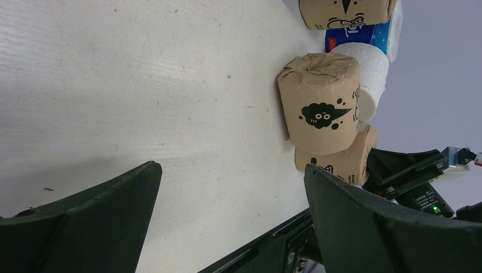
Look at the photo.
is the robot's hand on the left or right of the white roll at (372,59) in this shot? Left
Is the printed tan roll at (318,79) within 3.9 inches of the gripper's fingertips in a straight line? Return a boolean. False
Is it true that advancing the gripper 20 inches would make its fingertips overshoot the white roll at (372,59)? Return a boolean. True
